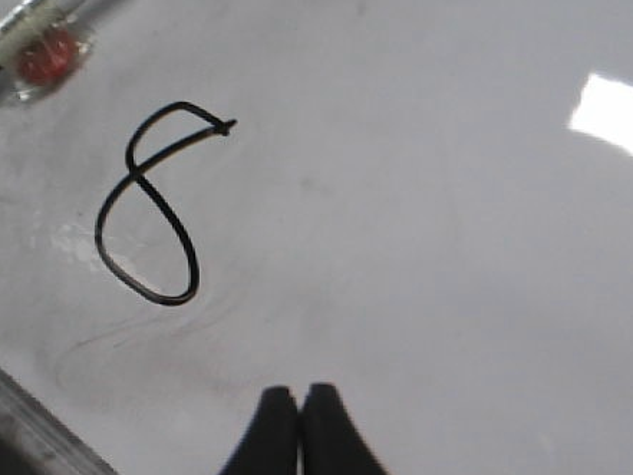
Prompt: What is the distance between the surface at (467, 33) and the surface at (128, 273), measured point to point in inches?
Response: 6 in

Prompt: Relative to the surface at (583, 360), how far back does the surface at (467, 33) sit in inches?
Response: 2 in

Prompt: Distance from camera: which is greater, the surface at (277, 432) or the surface at (567, 13)?
Response: the surface at (567, 13)

Prompt: Find the depth of the surface at (101, 434). Report lengths in inches.
Response: 11 in

Prompt: Give the depth of the surface at (128, 273) relative to the camera. Report lengths in inches.
Response: 11 in

Prompt: Less than 6 in from the camera: is that where the surface at (320, 12) is? Write 1 for yes and 0 for no.
Response: 0

Prompt: How far from the surface at (320, 12) is the surface at (101, 434) in inches?
Response: 8 in

